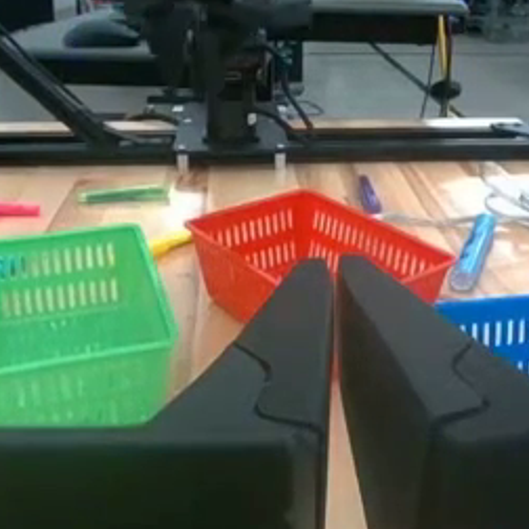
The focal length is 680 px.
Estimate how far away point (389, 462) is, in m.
0.075
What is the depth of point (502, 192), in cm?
65.7
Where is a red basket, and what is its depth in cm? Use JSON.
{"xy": [267, 234], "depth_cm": 50.9}
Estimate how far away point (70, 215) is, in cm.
62.6
